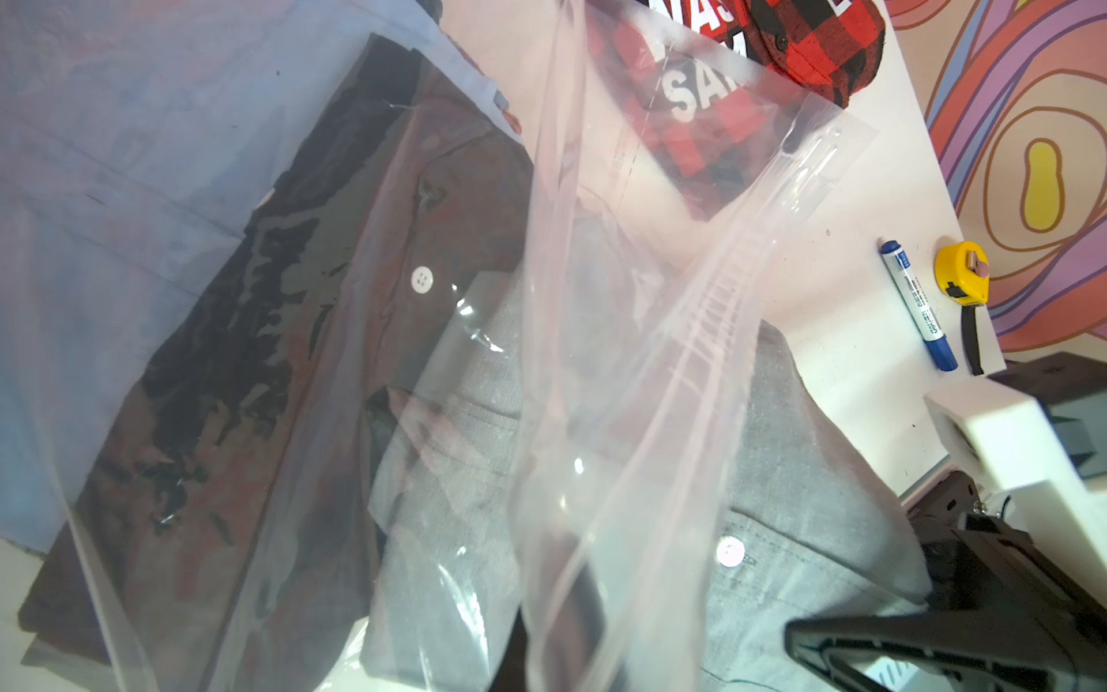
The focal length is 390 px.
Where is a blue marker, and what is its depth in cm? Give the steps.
Pixel: (893, 253)
Endpoints: (886, 241), (949, 370)
Size in the image = sqrt((949 - 886)^2 + (370 - 241)^2) = 144 px
Real size ≈ 14.8 cm
Distance = focal length * real size / size in the image = 390 * 14.8 / 144 = 40.1 cm
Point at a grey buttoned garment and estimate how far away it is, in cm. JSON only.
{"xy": [820, 551], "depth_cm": 17.8}
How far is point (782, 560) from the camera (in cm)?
17.8
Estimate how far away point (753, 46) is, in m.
0.358
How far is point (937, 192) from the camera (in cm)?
44.7
